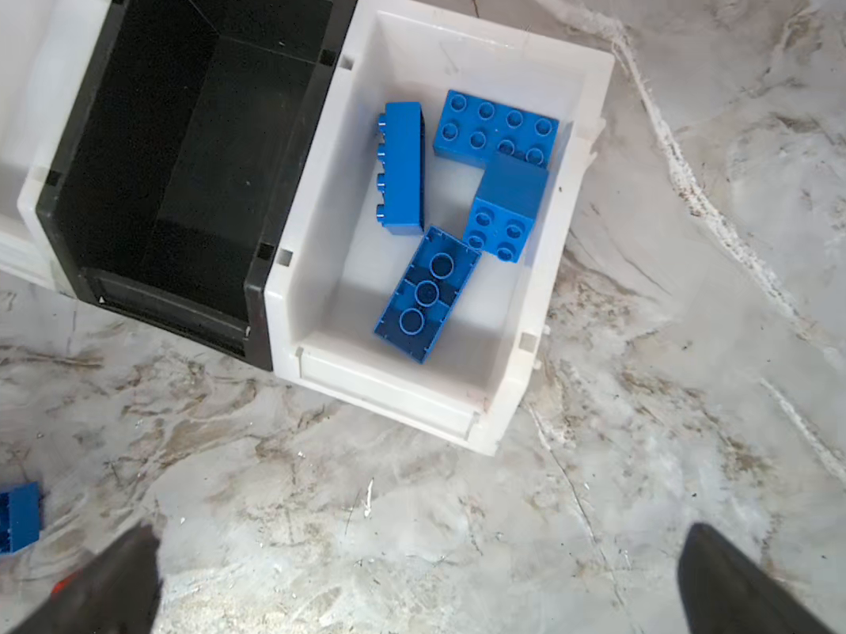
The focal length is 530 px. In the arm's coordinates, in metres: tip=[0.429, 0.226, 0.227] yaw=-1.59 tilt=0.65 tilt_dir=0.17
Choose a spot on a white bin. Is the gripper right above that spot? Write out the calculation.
White bin: pixel (412, 407)
Going straight down, the gripper lands at: (463, 424)
Offset right in the picture ≈ -0.025 m
Offset up in the picture ≈ 0.007 m
Picture right, in the arm's axes = (cos(yaw), sin(yaw)) = (cos(-1.59), sin(-1.59)) = (-0.019, -1.000)
Picture up, in the arm's axes = (-sin(yaw), cos(yaw)) = (1.000, -0.019)
Move = offset right × picture right + offset up × picture up = -0.025 × (-0.019, -1.000) + 0.007 × (1.000, -0.019) = (0.007, 0.025) m
New position = tip + move = (0.429, 0.226) + (0.007, 0.025) = (0.436, 0.251) m
Length of the move = √(0.007² + 0.025²) = 0.026 m
Lined up (within 0.02 m)? 0.026 ≥ 0.02, so no
